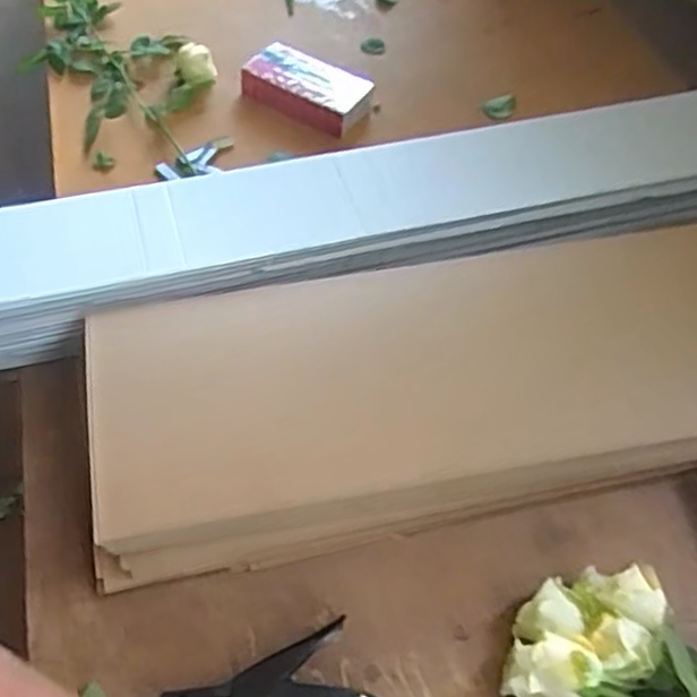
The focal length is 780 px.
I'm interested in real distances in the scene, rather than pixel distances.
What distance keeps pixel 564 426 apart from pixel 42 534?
0.428 metres

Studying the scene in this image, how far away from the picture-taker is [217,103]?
3.077 feet

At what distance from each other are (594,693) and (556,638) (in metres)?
0.038

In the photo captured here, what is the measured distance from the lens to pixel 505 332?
2.220 feet

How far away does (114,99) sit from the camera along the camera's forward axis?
2.975ft

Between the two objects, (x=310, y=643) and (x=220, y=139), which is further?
(x=220, y=139)

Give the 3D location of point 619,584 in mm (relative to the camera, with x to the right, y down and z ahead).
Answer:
(190, 165, 581)

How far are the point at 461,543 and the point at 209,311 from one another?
0.288 meters

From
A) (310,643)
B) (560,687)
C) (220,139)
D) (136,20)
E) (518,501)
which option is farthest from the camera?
(136,20)

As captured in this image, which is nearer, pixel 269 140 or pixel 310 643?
pixel 310 643

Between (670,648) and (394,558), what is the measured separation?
19.8cm

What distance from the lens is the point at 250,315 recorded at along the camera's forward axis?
693mm

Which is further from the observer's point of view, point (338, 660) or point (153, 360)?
point (153, 360)

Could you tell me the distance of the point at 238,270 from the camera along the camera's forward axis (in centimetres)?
70.2

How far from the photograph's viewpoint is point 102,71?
0.954m

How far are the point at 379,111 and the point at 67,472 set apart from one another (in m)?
0.578

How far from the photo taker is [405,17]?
1.081 m

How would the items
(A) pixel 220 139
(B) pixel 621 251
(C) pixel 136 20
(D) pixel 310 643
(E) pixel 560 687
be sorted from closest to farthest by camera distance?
(E) pixel 560 687 → (D) pixel 310 643 → (B) pixel 621 251 → (A) pixel 220 139 → (C) pixel 136 20

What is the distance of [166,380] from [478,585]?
30.4 centimetres

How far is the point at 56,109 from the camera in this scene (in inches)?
36.86

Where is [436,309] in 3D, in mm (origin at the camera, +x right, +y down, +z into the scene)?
(76, -35, 692)

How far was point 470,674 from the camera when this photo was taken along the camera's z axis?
1.961 ft

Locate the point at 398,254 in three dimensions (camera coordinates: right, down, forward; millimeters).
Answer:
(48, -92, 750)
